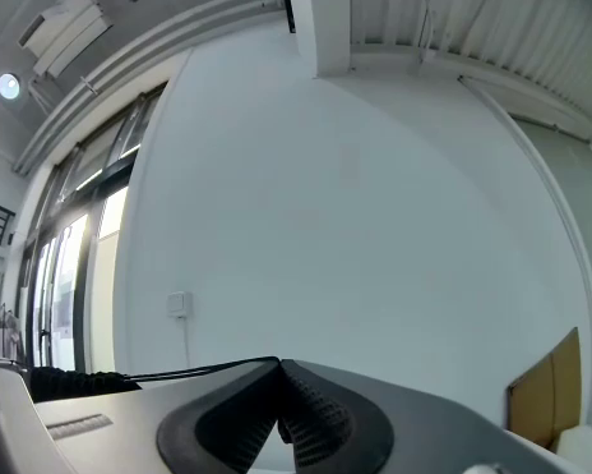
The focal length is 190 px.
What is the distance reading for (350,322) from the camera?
0.511 m

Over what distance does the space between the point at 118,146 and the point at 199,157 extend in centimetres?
202.7

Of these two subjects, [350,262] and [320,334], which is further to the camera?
[350,262]

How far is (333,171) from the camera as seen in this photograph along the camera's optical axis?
720 mm

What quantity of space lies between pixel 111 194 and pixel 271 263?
205.1 centimetres

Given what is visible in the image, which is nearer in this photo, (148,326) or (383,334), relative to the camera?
(383,334)

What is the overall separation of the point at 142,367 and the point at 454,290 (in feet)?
3.730

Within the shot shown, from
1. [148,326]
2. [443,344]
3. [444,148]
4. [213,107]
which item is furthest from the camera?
[213,107]

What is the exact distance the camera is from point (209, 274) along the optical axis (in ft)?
2.012

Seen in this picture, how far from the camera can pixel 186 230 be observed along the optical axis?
693 mm

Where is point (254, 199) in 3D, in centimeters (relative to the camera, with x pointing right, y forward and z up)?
(-15.2, 70.7, 14.0)

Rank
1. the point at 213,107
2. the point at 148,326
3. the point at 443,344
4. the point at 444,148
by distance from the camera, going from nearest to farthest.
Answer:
the point at 443,344
the point at 148,326
the point at 444,148
the point at 213,107

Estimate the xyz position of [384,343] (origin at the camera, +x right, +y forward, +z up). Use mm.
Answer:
(260, 476, -294)

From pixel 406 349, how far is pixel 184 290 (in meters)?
0.749

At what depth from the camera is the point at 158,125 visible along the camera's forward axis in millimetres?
1070

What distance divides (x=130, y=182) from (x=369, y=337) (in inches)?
52.68

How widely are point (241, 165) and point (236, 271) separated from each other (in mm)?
456

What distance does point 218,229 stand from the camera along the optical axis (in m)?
0.677

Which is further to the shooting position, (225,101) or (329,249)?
(225,101)

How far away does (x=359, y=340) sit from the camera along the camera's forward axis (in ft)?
1.598

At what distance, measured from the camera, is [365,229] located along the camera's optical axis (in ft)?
2.029

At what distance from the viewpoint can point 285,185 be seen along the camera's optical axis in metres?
0.716

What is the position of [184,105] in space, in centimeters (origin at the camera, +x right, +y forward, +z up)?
(-75.4, 111.9, 95.5)
